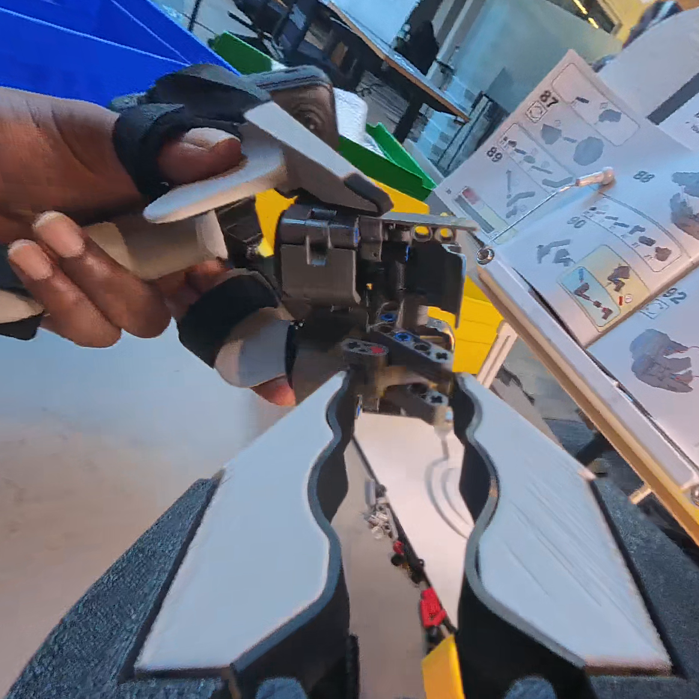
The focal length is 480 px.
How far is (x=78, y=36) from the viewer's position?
0.430 metres

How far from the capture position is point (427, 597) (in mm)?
281

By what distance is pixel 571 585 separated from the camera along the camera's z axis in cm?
6.4

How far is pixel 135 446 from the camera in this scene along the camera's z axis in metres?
0.282

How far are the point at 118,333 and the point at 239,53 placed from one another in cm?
67.1

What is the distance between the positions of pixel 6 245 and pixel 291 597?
202 millimetres

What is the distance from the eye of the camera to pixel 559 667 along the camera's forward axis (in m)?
0.054

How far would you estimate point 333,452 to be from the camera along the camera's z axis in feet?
0.326

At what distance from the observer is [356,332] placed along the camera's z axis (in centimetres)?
17.8

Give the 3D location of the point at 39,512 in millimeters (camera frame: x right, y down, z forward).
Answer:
(-139, 78, 231)

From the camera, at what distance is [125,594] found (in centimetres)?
7.1

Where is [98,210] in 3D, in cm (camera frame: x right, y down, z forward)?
(-9.6, -5.1, 21.7)

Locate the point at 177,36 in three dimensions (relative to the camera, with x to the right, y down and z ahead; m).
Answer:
(-0.183, -0.336, 0.636)

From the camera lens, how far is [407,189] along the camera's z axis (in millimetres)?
767

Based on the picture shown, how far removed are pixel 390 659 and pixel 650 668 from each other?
232 mm
